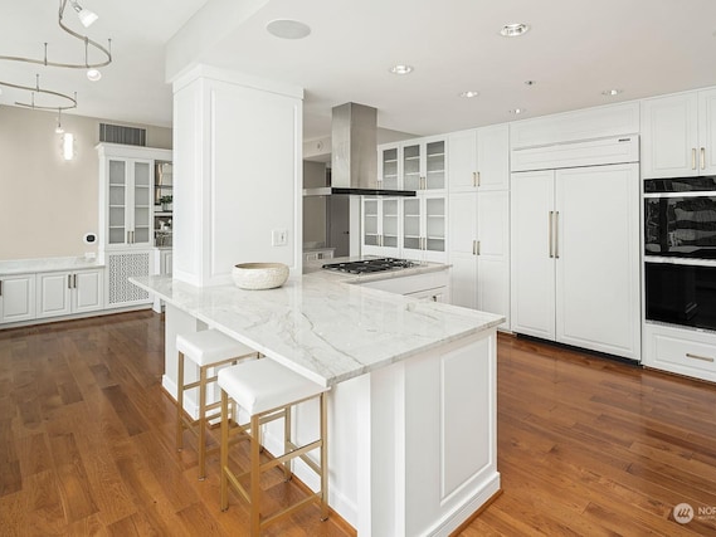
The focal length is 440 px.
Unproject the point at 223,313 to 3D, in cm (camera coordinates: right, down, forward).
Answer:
(-66, 22, 216)

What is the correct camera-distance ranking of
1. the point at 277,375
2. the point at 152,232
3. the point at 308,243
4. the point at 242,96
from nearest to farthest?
the point at 277,375, the point at 242,96, the point at 152,232, the point at 308,243

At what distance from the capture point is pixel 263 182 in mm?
3143

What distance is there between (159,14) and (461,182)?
3423 mm

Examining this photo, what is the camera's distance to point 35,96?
15.6 ft

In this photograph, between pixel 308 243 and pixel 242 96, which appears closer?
pixel 242 96

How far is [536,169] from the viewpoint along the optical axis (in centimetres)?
438

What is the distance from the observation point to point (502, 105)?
3.87 meters

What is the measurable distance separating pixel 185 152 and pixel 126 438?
6.12 feet

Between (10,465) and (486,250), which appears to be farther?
(486,250)

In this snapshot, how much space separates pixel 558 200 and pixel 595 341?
1.40m

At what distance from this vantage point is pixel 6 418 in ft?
9.49

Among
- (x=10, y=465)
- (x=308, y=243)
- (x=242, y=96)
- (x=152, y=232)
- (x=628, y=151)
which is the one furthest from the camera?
(x=308, y=243)

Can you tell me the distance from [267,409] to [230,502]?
2.24 ft

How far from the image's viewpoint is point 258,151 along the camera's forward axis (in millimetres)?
3103

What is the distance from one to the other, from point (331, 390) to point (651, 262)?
3.20m

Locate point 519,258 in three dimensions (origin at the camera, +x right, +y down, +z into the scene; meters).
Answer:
(1.73, -0.11, 4.62)

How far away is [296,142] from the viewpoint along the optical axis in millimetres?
3286

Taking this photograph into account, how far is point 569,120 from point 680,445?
9.67ft

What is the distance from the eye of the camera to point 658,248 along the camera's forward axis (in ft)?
11.9

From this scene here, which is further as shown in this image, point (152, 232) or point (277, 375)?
point (152, 232)

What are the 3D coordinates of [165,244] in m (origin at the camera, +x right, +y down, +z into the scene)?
(-2.71, -0.34, 6.21)

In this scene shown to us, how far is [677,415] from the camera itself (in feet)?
9.39
